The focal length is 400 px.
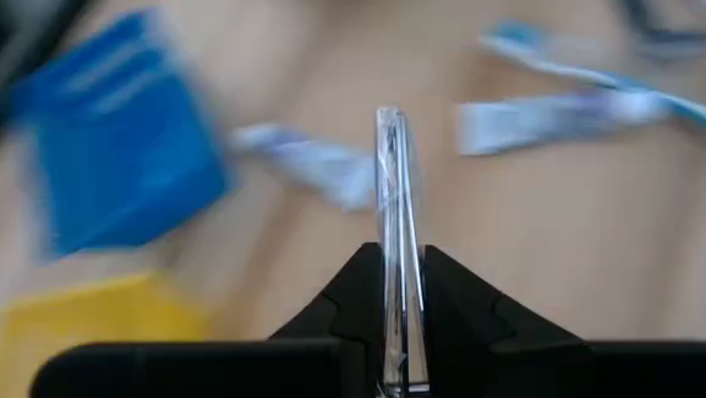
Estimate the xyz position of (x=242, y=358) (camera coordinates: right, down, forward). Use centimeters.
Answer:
(-1.0, 1.4, 3.6)

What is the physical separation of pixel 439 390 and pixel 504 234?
0.16 m

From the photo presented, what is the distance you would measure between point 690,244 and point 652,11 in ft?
0.48

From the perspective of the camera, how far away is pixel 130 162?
0.31 meters

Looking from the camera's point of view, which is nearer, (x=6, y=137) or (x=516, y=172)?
(x=516, y=172)

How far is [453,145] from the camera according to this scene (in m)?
0.25

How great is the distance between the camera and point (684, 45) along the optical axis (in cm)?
22.5

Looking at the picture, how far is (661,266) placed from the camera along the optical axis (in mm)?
196

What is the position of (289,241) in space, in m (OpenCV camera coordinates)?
(-0.041, 0.028, 0.256)

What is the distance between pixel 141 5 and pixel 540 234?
393 mm

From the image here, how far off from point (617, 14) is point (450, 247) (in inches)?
7.22

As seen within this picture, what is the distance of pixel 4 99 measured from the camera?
36.5 centimetres

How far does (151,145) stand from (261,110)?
95 millimetres

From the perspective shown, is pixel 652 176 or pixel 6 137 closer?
pixel 652 176

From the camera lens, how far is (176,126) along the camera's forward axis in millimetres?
312

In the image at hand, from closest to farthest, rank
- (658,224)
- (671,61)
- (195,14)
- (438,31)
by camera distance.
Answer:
(658,224), (671,61), (438,31), (195,14)

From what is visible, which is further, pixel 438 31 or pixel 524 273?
pixel 438 31

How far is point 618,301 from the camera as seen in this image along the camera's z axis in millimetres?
197

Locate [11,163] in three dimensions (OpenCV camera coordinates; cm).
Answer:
(-29.8, -3.1, 35.0)

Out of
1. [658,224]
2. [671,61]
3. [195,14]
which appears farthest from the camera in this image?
[195,14]

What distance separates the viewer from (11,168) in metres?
0.35

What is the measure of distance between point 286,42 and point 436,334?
28.0cm

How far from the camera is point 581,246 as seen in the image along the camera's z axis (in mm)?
209
